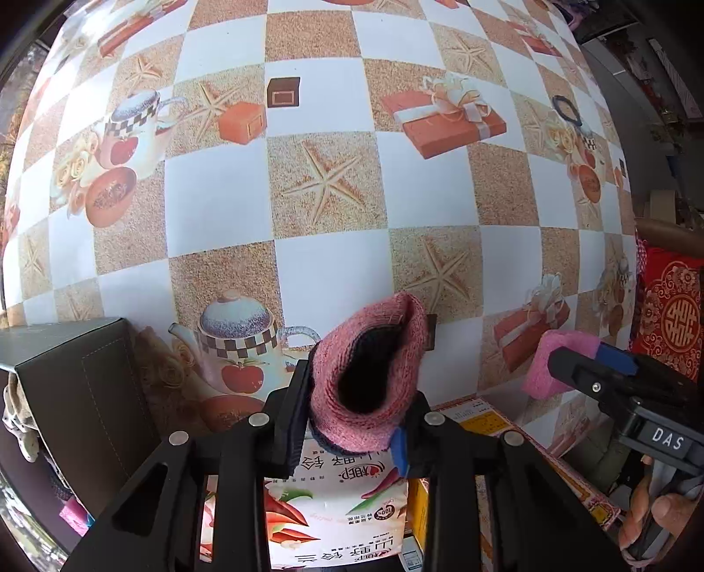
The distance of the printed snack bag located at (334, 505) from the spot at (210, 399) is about 0.10 metres.
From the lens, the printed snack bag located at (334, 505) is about 0.11 metres away.
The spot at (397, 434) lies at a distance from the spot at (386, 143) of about 0.15 metres.
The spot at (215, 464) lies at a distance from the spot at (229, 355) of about 0.09 metres.
